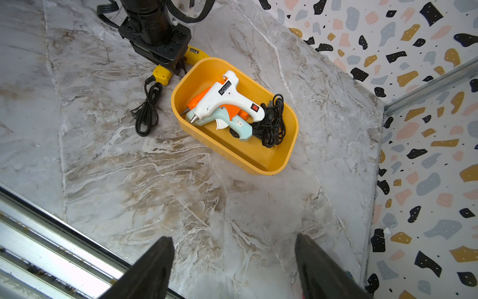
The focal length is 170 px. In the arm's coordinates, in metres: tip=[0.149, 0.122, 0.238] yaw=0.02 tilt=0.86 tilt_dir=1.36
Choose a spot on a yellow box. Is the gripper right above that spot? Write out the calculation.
Yellow box: pixel (259, 160)
Going straight down, the gripper lands at: (204, 225)
Gap right in the image ≈ 0.112 m
Gap up in the image ≈ 0.124 m
Image right, in the arm's axes = (cos(yaw), sin(yaw)) = (cos(0.02), sin(0.02)) = (1.000, 0.020)
Image up, in the arm's axes = (-sin(yaw), cos(yaw)) = (-0.020, 1.000)
Move = gap right × image right + gap up × image up = 0.112 × (1.000, 0.020) + 0.124 × (-0.020, 1.000) = (0.110, 0.126) m
New position = tip + move = (0.149, 0.122) + (0.110, 0.126) = (0.259, 0.248) m
Length of the move = √(0.110² + 0.126²) = 0.167 m
Lined up (within 0.02 m)? 0.167 ≥ 0.02, so no
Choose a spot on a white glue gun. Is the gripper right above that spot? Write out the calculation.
White glue gun: pixel (223, 94)
Going straight down, the gripper lands at: (204, 225)
Gap right in the image ≈ 0.012 m
Gap up in the image ≈ 0.208 m
Image right, in the arm's axes = (cos(yaw), sin(yaw)) = (cos(0.02), sin(0.02)) = (1.000, 0.020)
Image up, in the arm's axes = (-sin(yaw), cos(yaw)) = (-0.020, 1.000)
Move = gap right × image right + gap up × image up = 0.012 × (1.000, 0.020) + 0.208 × (-0.020, 1.000) = (0.008, 0.208) m
New position = tip + move = (0.149, 0.122) + (0.008, 0.208) = (0.157, 0.330) m
Length of the move = √(0.008² + 0.208²) = 0.208 m
Lined up (within 0.02 m)? 0.208 ≥ 0.02, so no
